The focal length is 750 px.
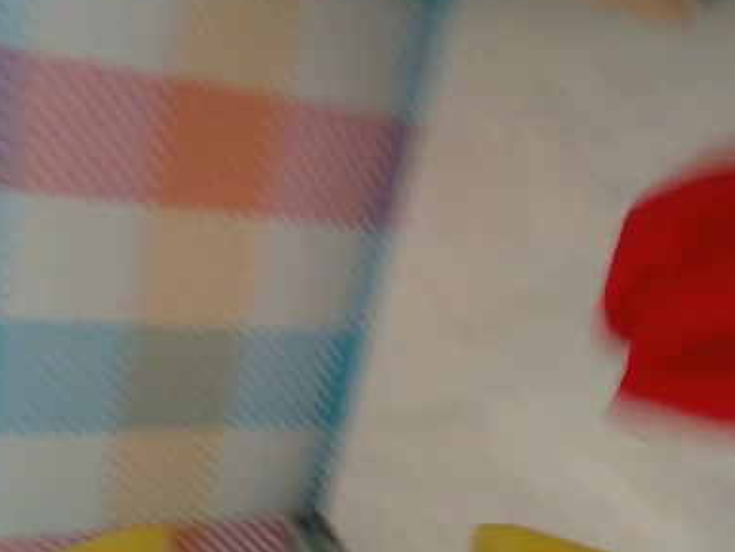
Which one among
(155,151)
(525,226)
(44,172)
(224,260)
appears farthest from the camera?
(224,260)

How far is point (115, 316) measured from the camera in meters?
0.509

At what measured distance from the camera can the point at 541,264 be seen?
40.1 cm

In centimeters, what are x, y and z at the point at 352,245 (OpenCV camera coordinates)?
(-1.2, -2.4, 58.3)

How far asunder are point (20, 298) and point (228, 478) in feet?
0.742

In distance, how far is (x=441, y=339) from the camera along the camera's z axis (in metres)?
0.471

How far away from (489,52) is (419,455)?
0.252 metres

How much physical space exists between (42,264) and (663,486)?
14.97 inches

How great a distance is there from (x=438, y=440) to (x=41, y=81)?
1.072 ft

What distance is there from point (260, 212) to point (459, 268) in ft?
0.520

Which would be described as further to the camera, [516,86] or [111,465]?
[111,465]

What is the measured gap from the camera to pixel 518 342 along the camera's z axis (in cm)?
41.2

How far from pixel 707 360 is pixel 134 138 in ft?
1.171

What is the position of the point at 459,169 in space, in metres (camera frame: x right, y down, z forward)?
(0.055, -0.065, 0.466)

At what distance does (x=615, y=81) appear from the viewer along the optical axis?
0.366 meters

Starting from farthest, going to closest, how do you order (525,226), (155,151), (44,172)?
(155,151)
(44,172)
(525,226)

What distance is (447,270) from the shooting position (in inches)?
18.49

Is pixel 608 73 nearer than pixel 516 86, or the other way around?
pixel 608 73

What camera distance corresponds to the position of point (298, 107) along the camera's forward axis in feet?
1.725

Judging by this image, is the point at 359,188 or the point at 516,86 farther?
the point at 359,188

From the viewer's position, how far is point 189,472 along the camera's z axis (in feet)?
1.901

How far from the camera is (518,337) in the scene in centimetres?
41.2

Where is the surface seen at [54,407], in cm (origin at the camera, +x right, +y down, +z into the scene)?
(-21.9, 9.2, 50.9)
